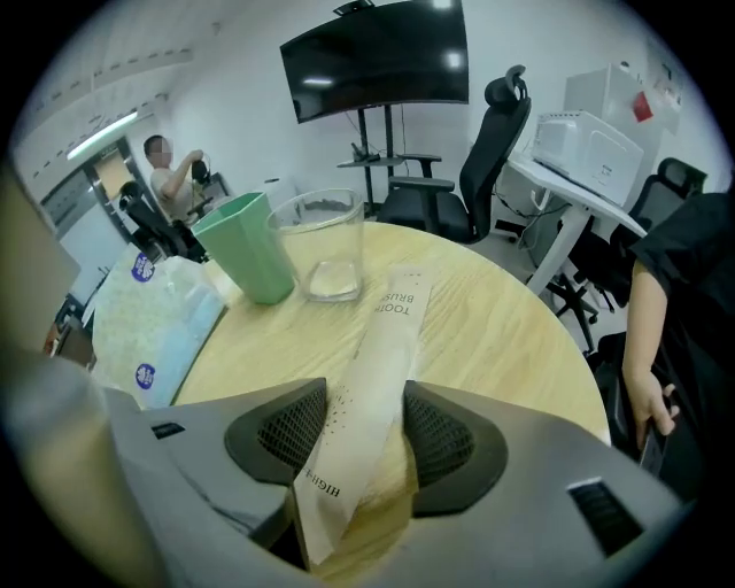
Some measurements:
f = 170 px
[INFO] nearest to cam (the point at (427,183)|the point at (450,232)): The point at (427,183).
[INFO] distance camera to the point at (384,147): 1.6 m.
[INFO] the point at (455,172) depth estimate: 1.6 m.
